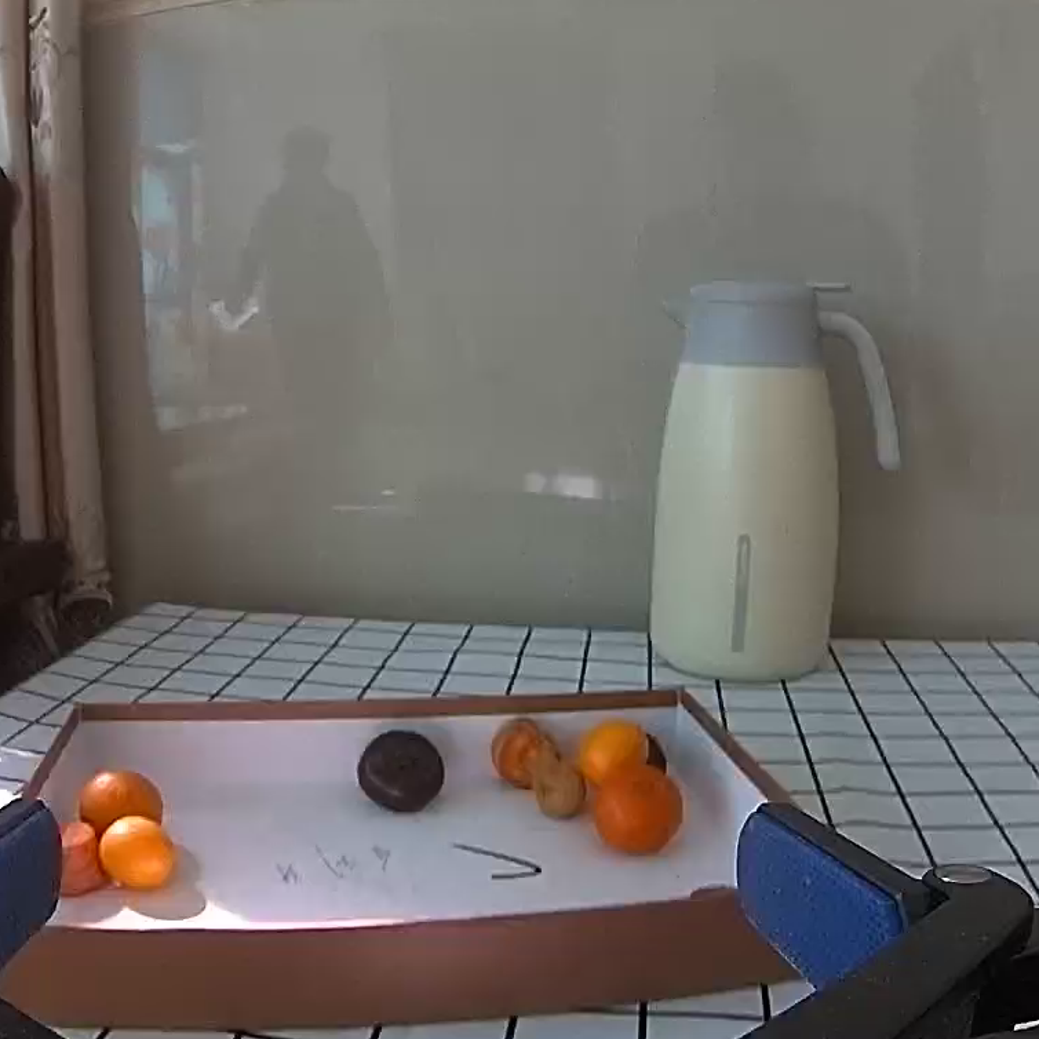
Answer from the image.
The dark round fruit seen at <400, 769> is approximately 4 cm in width.
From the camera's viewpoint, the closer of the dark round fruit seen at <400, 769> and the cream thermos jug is the dark round fruit.
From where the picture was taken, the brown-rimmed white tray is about 33 cm away.
